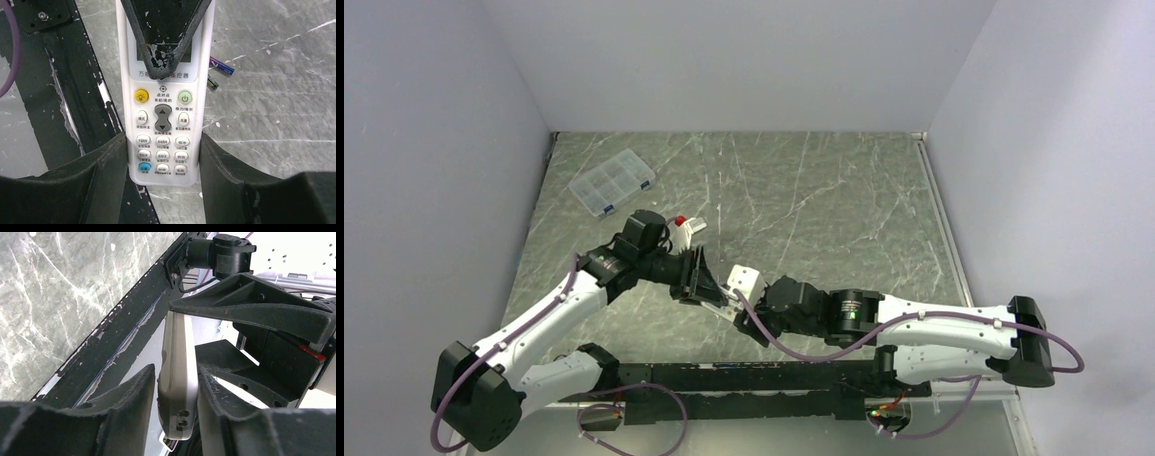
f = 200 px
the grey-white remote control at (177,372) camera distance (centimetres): 11.2
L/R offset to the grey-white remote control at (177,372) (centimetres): right 0.3
